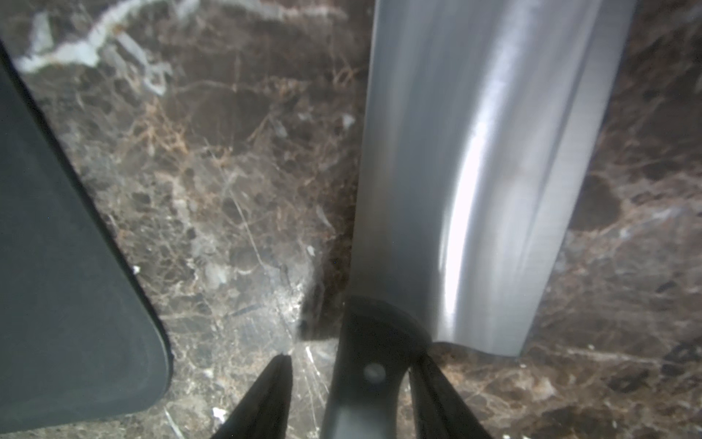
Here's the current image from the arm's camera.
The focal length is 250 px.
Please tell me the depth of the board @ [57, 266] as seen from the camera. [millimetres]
It's 102 millimetres away.
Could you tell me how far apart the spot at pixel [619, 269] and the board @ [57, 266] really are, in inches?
Somewhere around 8.4 inches.
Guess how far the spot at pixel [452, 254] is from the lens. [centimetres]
Depth: 8.2 centimetres.
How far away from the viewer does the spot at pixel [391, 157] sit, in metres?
Close to 0.077 metres.
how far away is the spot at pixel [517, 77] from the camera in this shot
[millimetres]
Somewhere near 70 millimetres.
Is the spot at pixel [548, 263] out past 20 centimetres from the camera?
No
